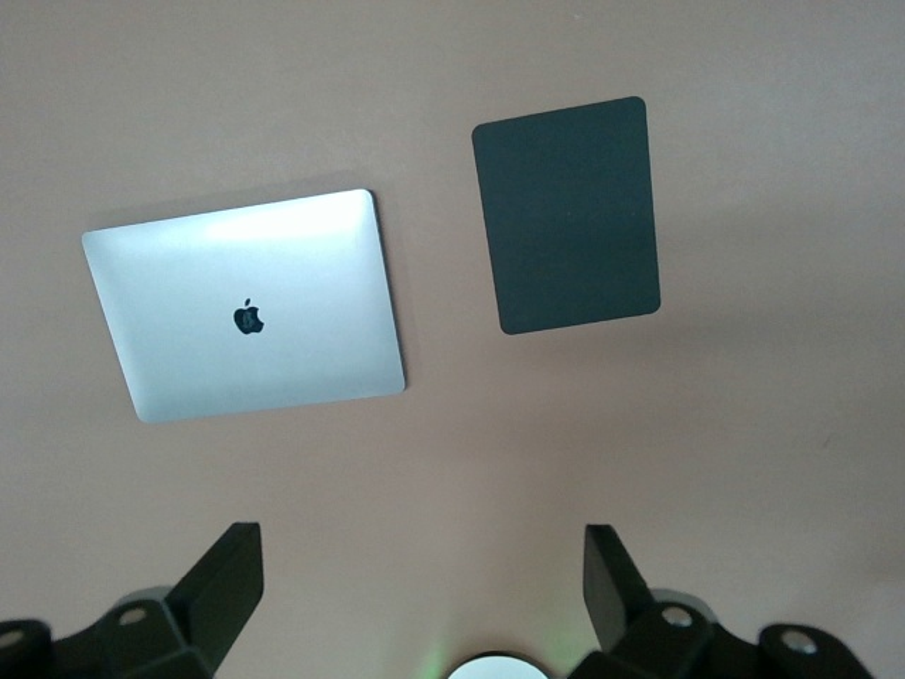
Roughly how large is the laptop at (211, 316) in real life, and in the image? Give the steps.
Physical size ≈ 30.2 cm
Endpoints: (111, 332), (387, 289)
Size in pixels = √((387 − 111)² + (332 − 289)²) = 279 px
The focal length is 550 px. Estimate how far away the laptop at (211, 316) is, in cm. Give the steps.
Distance = focal length × physical size / size in pixels = 550 × 30.2 / 279 = 59.5 cm
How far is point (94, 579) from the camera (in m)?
0.674
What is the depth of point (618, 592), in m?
0.118
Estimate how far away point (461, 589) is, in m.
0.660
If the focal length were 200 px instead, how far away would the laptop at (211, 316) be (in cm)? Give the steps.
Distance = focal length × physical size / size in pixels = 200 × 30.2 / 279 = 21.6 cm
